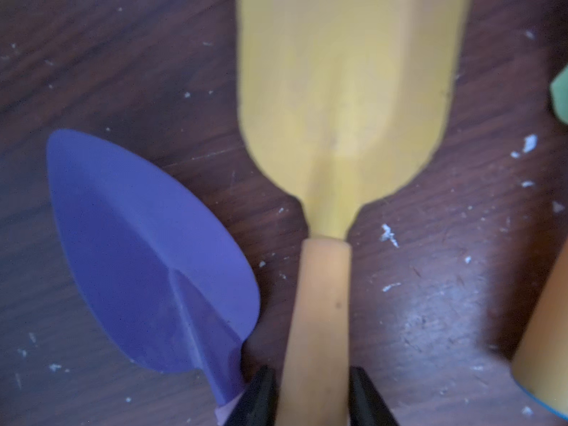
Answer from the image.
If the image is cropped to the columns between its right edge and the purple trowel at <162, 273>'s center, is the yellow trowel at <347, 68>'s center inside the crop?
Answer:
Yes
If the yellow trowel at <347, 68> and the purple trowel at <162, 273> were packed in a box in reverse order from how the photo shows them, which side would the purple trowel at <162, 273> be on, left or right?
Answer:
Right
